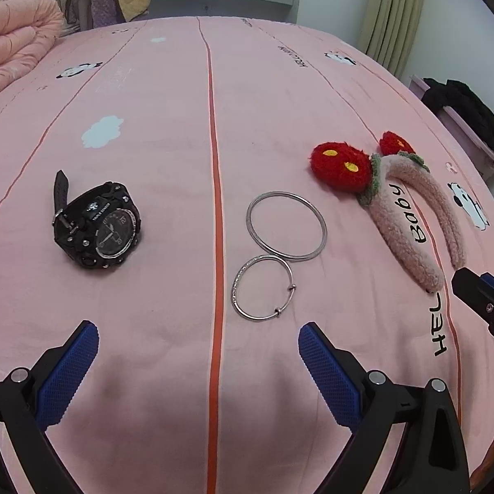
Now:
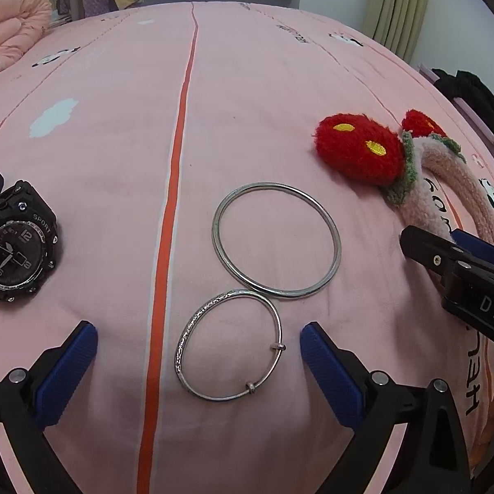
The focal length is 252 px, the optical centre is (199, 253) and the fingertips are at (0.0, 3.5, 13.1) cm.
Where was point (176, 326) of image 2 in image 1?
[230, 276]
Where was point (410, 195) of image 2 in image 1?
[375, 198]
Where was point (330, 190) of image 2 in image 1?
[320, 196]
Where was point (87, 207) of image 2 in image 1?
[157, 204]
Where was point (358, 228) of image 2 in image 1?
[339, 220]
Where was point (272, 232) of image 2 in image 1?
[283, 221]
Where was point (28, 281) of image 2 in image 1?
[121, 252]
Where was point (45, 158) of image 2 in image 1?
[108, 165]
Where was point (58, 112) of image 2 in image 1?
[106, 127]
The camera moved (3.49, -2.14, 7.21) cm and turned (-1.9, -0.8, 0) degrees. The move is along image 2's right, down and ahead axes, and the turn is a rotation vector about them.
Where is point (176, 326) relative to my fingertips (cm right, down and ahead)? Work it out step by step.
Same point in image 1: (230, 276)
Lens distortion: small
Corrected for the turn = (230, 276) rotated by (1.9, 0.8, 0) degrees = (233, 268)
Parallax in y = 268 - 326 = -58 px
Pixels from centre = 268 - 253 = 15 px
Depth = (focal length * move down - pixels from centre * move ahead) / parallax = (252 * (-2.14) - 15 * 7.21) / (-58) = (-539.28 - 108.15) / (-58) = -647.43 / (-58) = 11.2 cm
Right of the camera: about -1.1 cm
Down from the camera: about 3.4 cm
From the fingertips = (right, down, depth) - fingertips = (-1.1, 3.4, 11.2) - (0.0, 3.5, 13.1) = (-1.1, -0.1, -1.9) cm
Between the fingers? yes
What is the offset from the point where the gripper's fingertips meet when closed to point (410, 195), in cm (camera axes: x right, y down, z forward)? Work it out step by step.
Same point in image 1: (375, 198)
Lens distortion: too large to triangulate
Estimated depth: about 11.5 cm
Right of the camera: about 13.4 cm
Down from the camera: about -3.6 cm
From the fingertips = (right, down, depth) - fingertips = (13.4, -3.6, 11.5) - (0.0, 3.5, 13.1) = (13.4, -7.1, -1.6) cm
Between the fingers? no
